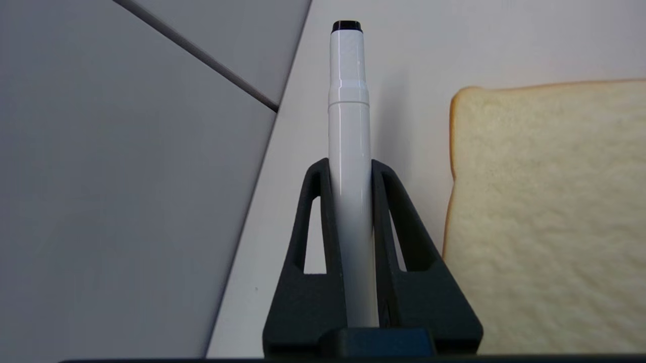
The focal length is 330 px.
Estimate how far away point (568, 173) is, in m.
0.113
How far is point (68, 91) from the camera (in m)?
0.132
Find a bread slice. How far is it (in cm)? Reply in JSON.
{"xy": [546, 233], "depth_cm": 11.2}
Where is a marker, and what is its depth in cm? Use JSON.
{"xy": [348, 104], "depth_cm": 12.5}
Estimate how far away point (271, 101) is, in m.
0.222
